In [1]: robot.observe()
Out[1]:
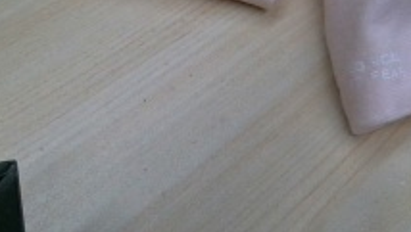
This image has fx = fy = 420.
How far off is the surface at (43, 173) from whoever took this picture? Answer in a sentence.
Looking through the camera, the surface at (43, 173) is about 11.6cm away.
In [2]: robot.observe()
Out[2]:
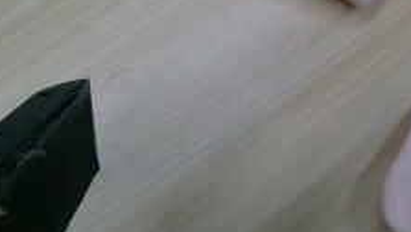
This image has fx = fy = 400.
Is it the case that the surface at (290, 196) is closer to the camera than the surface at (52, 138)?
No
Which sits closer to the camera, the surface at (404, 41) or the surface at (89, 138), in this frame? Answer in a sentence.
For the surface at (404, 41) versus the surface at (89, 138), closer to the camera is the surface at (89, 138).
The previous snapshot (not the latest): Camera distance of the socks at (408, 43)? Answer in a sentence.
The camera sees the socks at (408, 43) at a depth of 13.2cm.
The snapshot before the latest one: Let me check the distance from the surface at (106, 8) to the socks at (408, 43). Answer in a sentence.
Going straight from the surface at (106, 8) to the socks at (408, 43) covers 10.0cm.
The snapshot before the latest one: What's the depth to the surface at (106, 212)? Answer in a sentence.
The camera is separated from the surface at (106, 212) by 11.1cm.
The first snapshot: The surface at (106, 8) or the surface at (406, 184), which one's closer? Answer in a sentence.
Comparing how far the surface at (406, 184) and the surface at (106, 8) are from the camera, the nearer is the surface at (406, 184).
